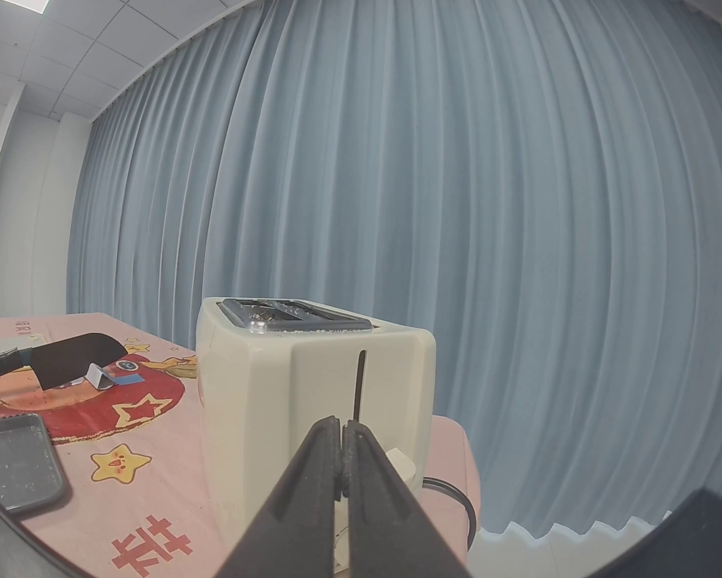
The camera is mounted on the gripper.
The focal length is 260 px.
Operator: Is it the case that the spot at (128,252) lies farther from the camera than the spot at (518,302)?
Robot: yes
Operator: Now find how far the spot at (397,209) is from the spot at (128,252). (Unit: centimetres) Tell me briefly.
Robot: 187.0 cm
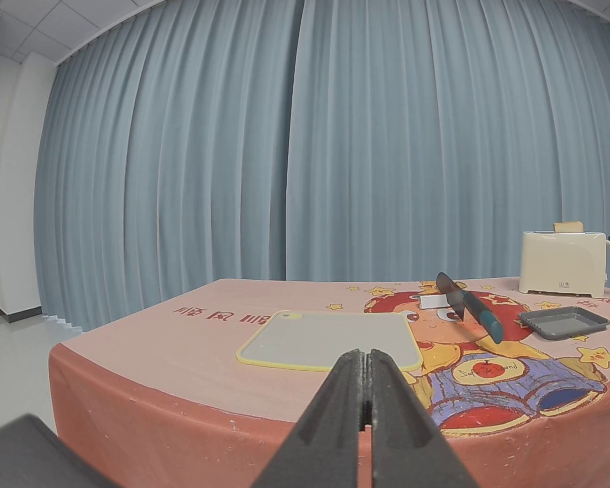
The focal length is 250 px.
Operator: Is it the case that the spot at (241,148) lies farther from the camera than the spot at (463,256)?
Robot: yes
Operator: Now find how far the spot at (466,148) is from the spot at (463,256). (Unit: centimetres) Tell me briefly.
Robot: 59.1 cm
